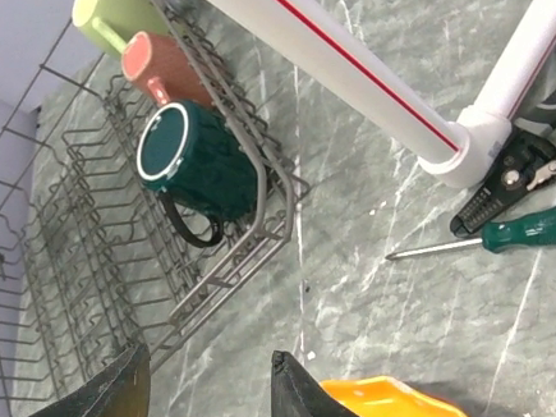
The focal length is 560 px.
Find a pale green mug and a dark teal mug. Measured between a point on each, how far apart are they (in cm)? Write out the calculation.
Pale green mug: at (115, 12), depth: about 57.0 cm
Dark teal mug: at (193, 165), depth: about 44.9 cm
Difference across the image: about 20.6 cm
Depth difference = 57.0 - 44.9 = 12.1 cm
Distance = sqrt(difference across the image^2 + depth difference^2) = sqrt(20.6^2 + 12.1^2) = 23.9 cm
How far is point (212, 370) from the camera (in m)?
0.518
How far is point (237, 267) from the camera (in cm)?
48.0
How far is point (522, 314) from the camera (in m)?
0.341
